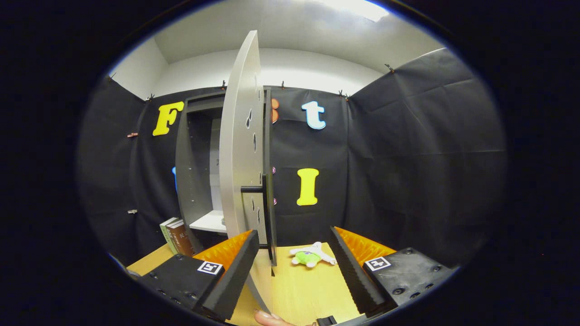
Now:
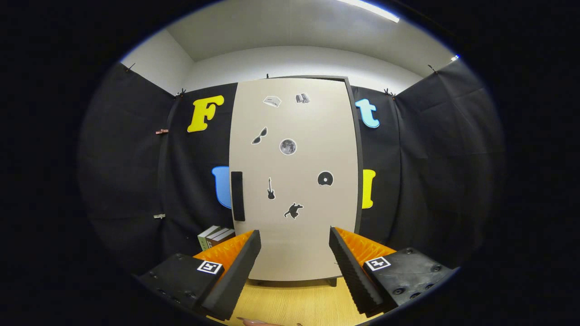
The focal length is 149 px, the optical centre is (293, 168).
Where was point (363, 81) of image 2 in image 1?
[318, 83]
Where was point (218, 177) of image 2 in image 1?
[177, 176]
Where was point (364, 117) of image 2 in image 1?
[309, 119]
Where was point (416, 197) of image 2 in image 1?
[365, 194]
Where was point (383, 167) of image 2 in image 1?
[328, 166]
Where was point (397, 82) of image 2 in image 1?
[356, 83]
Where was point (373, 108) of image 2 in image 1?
[321, 110]
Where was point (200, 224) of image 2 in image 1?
[164, 217]
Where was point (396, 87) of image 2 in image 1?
[352, 88]
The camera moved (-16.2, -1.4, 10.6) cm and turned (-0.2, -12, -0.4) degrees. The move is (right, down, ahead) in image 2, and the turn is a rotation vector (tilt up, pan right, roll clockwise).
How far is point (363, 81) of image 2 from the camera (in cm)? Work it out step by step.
Match in image 1: (318, 83)
Lens distortion: too large to triangulate
Depth by eye ≈ 101.3 cm
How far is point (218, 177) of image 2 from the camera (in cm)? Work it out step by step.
Match in image 1: (177, 176)
Lens distortion: too large to triangulate
Depth by eye ≈ 87.6 cm
